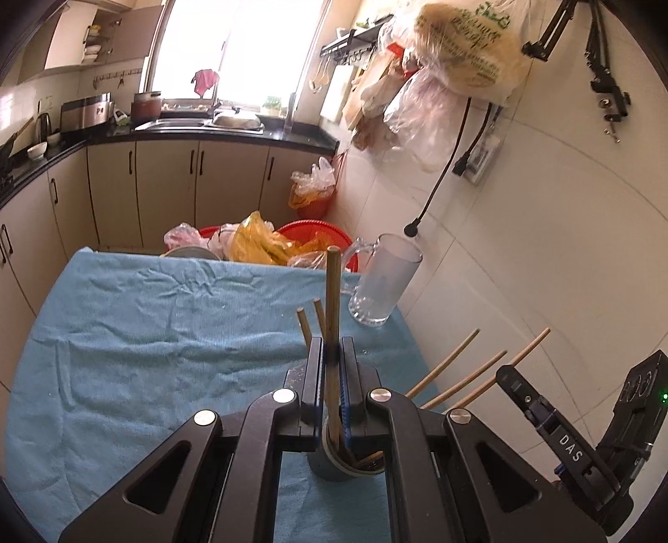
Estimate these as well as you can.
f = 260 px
Which is farther from the spot the photo was taken from, the white tiled wall near (543, 250) or the grey holder cup near (334, 470)? Tell me briefly.
the white tiled wall
Tell me if point (480, 328) is nearer to the camera than 100 cm.
Yes.
I'd like the distance from the camera to the blue cloth near (167, 334). [cm] Tell me briefly.
It's about 31.2 cm away.
Which sits in front relative to the camera, point (401, 136) or point (185, 417)? Tell me briefly.
Closer: point (185, 417)
Distance of point (443, 213) from the lens in cm? Tell me briefly.
I'd say 54.8 cm.
I want to know how far point (335, 377) is from the white tiled wall near (543, 250). [cm] Tell me briefly.
40.9 cm or so.
